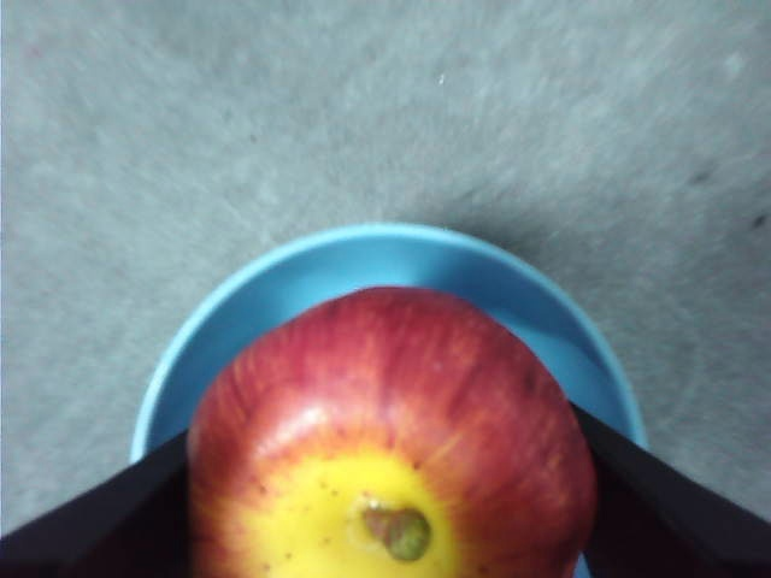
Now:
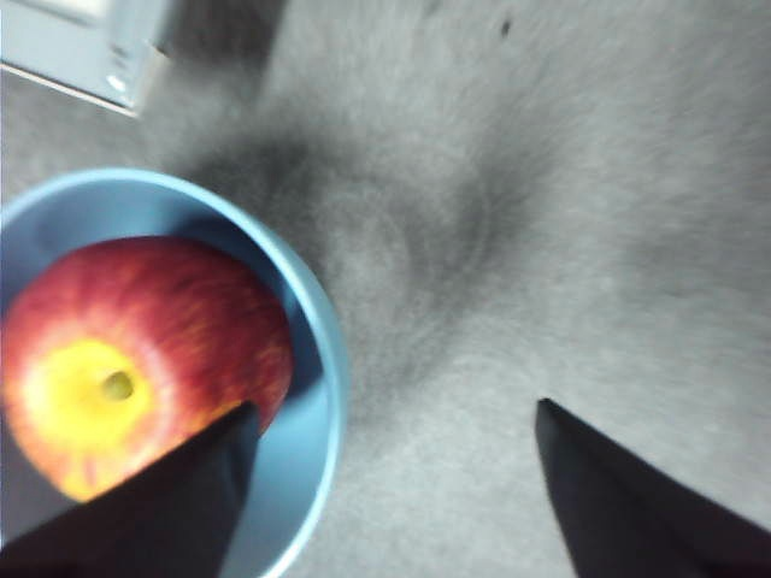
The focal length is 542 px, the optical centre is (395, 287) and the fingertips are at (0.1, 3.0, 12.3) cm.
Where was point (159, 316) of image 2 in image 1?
[517, 434]
